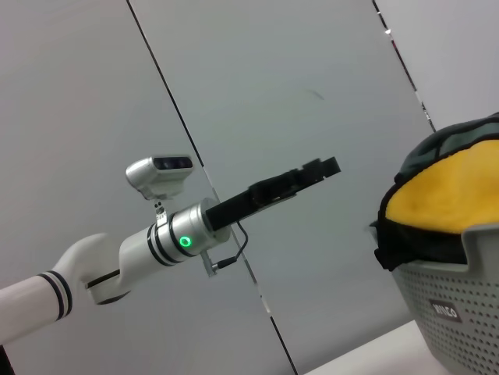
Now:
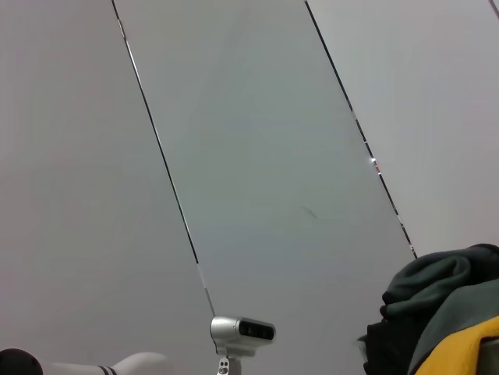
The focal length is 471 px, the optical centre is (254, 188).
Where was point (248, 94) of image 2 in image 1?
out of view
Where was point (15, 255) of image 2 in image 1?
[10, 171]
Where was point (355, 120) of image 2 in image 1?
out of view
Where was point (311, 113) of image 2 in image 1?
out of view
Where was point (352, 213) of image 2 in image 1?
[362, 91]
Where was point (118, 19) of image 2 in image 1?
out of view
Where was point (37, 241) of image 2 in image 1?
[30, 155]
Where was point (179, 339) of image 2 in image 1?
hidden
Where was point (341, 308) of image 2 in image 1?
[355, 193]
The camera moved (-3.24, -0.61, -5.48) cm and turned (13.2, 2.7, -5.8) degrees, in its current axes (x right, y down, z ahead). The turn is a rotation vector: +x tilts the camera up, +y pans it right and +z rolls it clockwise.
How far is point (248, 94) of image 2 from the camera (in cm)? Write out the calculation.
Match in image 1: out of view, so can't triangulate
Estimated depth ≈ 95.8 cm
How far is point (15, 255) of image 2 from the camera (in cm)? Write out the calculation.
Match in image 1: (10, 171)
Lens distortion: small
With the camera's turn undone = (10, 171) rotated by (-13.2, -2.7, 5.8) degrees = (-25, 254)
Disparity in x = -25 − 15 = -40 px
Pixels from centre = -25 − 254 = -279 px
Depth = (focal length × move right − pixels from centre × move ahead) / disparity = (471 × (-3.24) − (-279) × (-5.48)) / (-40) = (-1526.04 − 1528.92) / (-40) = -3054.96 / (-40) = 76.4 cm
